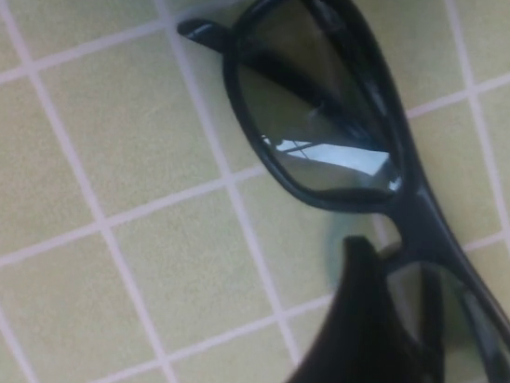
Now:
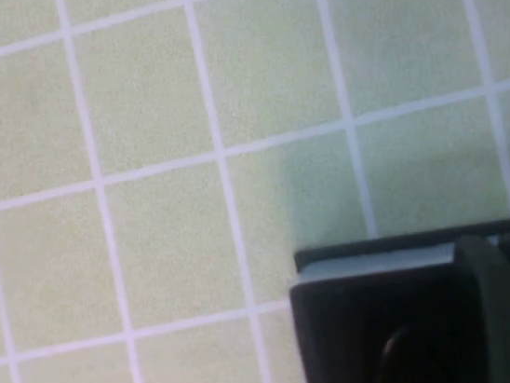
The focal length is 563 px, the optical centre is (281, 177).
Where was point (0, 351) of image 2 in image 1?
out of view
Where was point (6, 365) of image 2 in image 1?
out of view
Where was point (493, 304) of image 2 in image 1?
on the gripper
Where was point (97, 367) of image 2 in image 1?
out of view
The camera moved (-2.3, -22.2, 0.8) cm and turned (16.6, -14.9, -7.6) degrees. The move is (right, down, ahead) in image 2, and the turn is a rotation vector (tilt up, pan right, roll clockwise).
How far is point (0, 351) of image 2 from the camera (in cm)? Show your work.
Match in image 1: out of view, so can't triangulate
Depth ≈ 17.8 cm
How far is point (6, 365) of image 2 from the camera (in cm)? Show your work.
Match in image 1: out of view, so can't triangulate
Depth ≈ 17.7 cm
